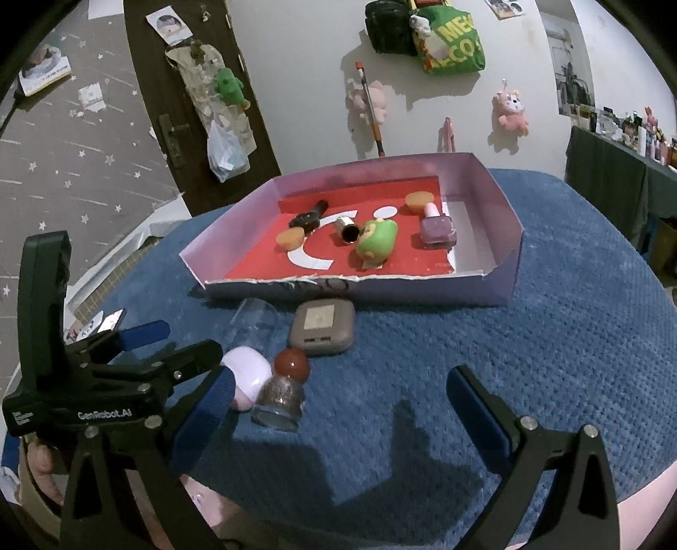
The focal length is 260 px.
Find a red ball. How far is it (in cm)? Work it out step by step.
Pixel: (292, 363)
Opposite edges: (274, 357), (310, 369)
Size in the image = √((310 - 274)² + (369 - 357)²) = 38 px
Real size ≈ 2.6 cm
Distance from the camera = focal length · real size / size in the image = 260 · 2.6 / 38 = 17.8 cm
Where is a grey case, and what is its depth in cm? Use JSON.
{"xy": [323, 326], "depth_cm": 18.6}
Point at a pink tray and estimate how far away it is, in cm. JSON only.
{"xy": [478, 292], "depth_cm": 16.7}
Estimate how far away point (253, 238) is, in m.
0.36
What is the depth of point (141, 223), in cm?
66.8
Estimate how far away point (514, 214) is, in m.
0.14
